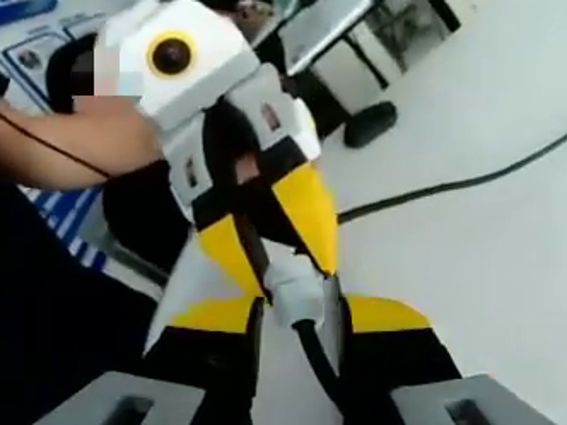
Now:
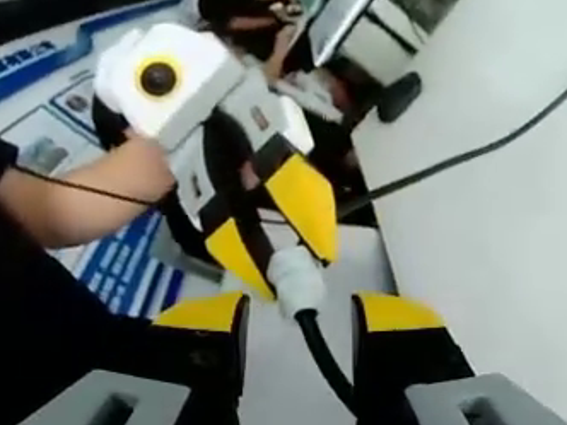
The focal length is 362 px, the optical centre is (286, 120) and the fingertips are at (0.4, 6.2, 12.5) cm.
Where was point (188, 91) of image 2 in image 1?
[199, 74]
